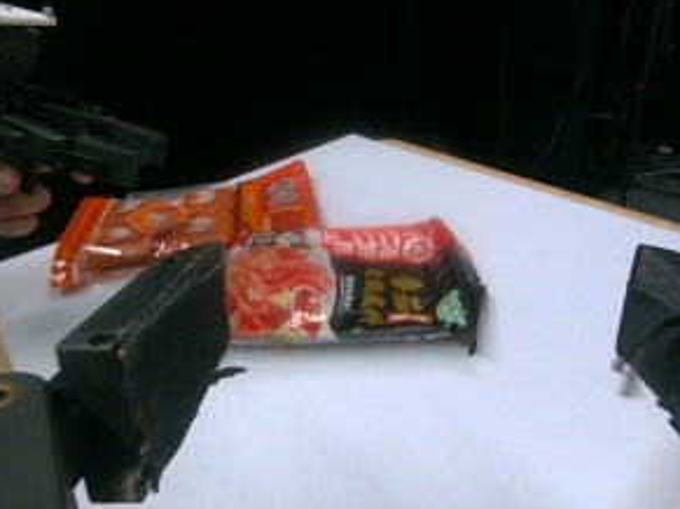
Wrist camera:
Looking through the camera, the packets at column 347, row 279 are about 0.401 m away.
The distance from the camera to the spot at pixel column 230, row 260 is 0.429 m.
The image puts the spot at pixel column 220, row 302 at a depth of 0.095 m.
